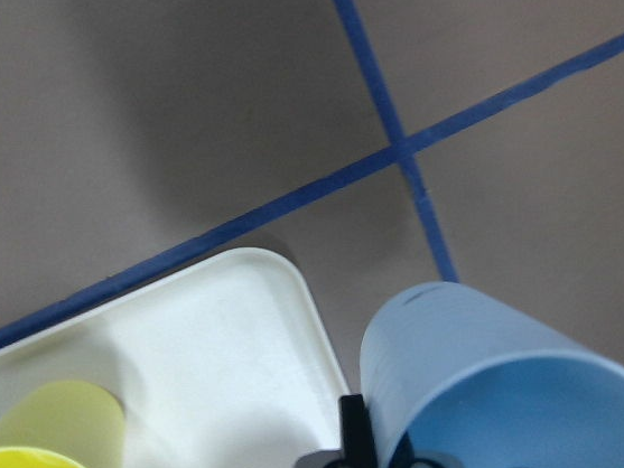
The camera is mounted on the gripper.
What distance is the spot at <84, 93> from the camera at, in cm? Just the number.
26.0
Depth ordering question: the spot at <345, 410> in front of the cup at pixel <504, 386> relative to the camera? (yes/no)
yes
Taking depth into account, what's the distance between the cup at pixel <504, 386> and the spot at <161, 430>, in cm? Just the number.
19.9
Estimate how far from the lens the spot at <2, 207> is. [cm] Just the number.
26.2
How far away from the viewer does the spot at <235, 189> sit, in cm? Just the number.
28.1
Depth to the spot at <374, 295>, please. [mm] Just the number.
305
